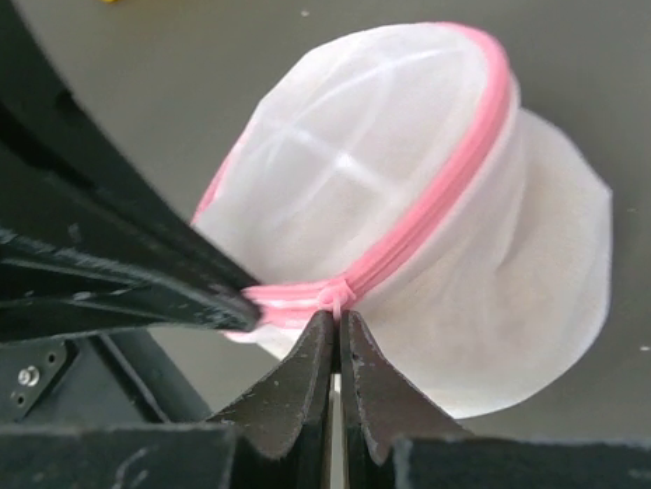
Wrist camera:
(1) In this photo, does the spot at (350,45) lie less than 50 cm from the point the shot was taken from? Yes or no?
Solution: Yes.
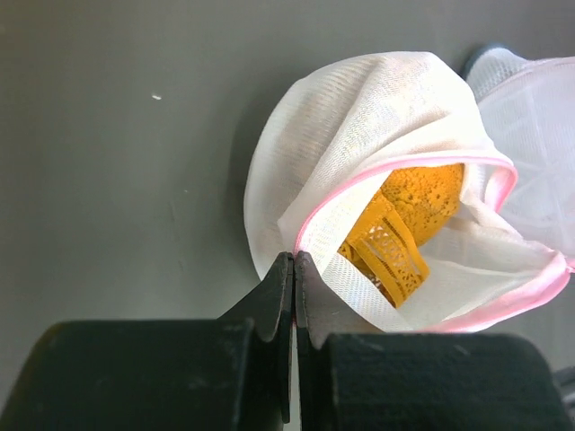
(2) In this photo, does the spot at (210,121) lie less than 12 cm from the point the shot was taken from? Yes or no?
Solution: No.
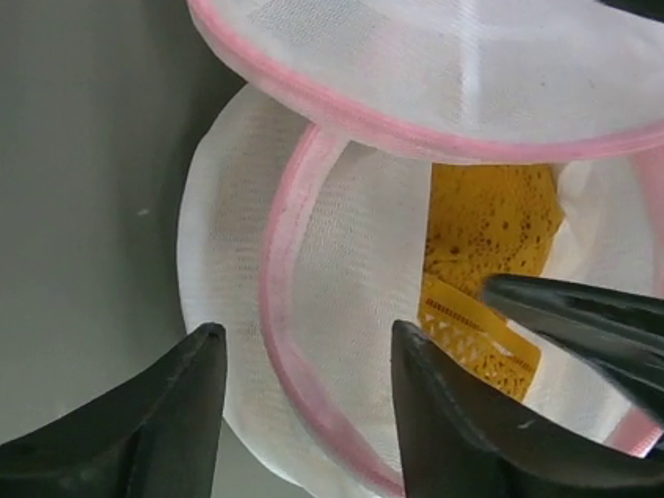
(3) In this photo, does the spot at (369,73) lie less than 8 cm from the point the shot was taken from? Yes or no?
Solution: No.
